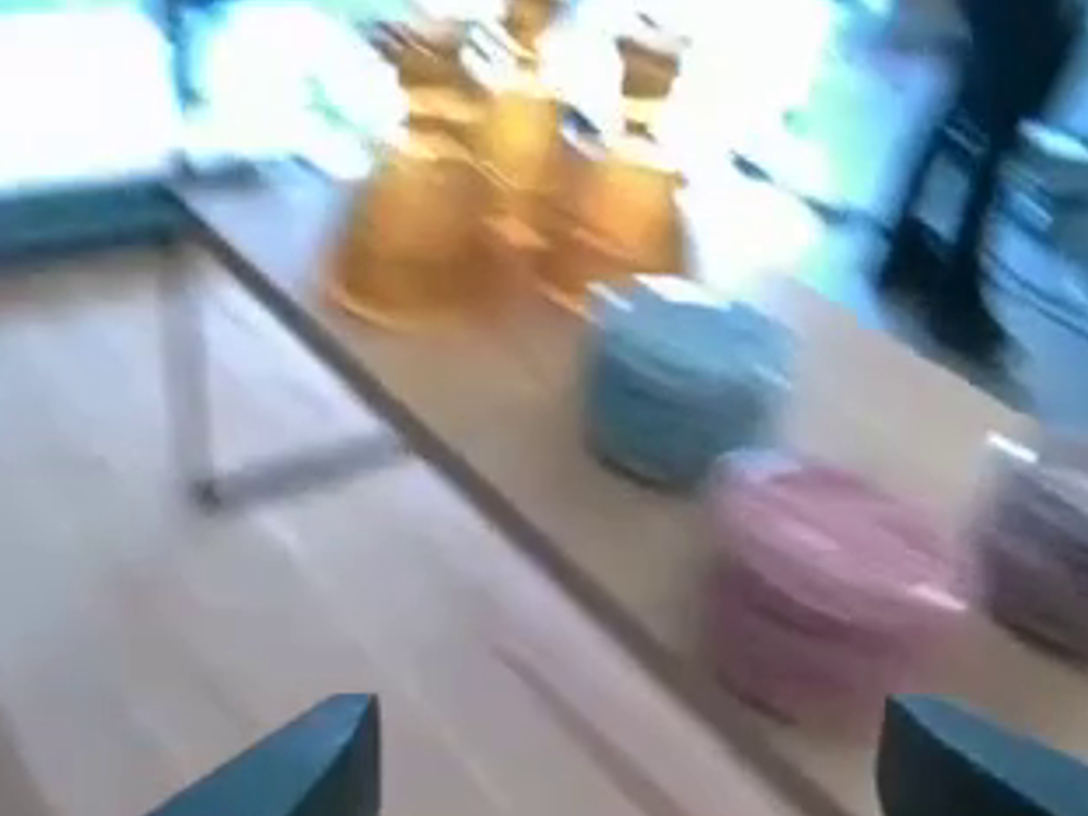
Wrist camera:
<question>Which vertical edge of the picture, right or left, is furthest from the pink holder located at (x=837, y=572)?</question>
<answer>left</answer>
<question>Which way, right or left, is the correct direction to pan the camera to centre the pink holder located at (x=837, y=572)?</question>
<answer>right</answer>
